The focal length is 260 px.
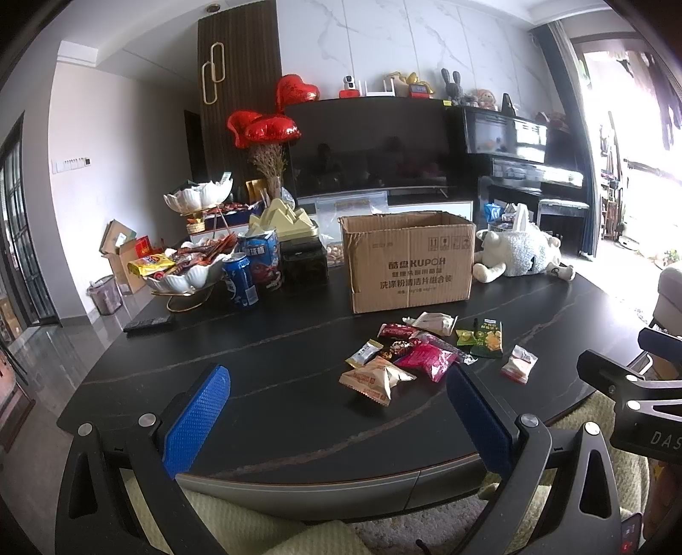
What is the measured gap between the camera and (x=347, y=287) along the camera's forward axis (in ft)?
1.916

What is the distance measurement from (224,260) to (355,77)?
1834mm

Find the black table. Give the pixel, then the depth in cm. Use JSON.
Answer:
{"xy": [256, 376], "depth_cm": 36.2}

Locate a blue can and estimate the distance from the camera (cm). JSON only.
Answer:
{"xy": [241, 280], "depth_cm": 50.7}

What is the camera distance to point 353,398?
312mm

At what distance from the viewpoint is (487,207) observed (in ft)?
2.337

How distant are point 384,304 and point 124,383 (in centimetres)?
51.1

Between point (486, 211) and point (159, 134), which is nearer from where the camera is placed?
point (486, 211)

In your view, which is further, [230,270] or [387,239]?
[230,270]

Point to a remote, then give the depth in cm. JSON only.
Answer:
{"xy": [149, 322], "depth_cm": 49.9}

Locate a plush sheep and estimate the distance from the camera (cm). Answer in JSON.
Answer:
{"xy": [517, 256], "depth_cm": 50.7}

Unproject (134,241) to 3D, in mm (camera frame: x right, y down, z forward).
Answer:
(-1885, -453, 1869)

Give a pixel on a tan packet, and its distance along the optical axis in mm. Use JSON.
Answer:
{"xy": [374, 378], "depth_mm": 296}

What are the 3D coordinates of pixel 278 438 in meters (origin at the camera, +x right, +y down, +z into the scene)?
(-0.069, 0.172, 0.265)

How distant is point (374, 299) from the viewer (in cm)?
45.8

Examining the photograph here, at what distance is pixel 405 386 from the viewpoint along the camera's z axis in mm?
319

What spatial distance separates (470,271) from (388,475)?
0.372 meters

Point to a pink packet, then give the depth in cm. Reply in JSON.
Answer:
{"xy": [428, 361], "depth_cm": 31.7}

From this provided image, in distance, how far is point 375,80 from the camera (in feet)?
4.882

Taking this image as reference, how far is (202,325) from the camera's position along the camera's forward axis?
0.497 meters

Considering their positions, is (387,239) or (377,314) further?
(377,314)

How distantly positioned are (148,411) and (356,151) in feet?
6.071

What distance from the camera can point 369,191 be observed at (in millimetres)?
1817
